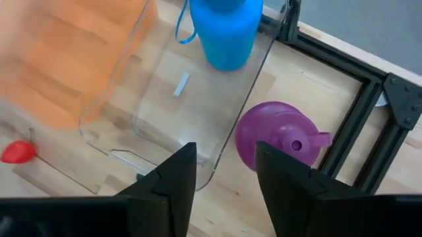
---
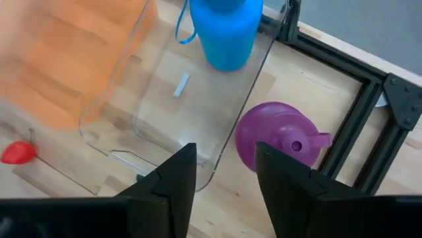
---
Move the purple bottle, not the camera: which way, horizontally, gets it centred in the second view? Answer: left
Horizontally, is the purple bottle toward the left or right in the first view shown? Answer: right
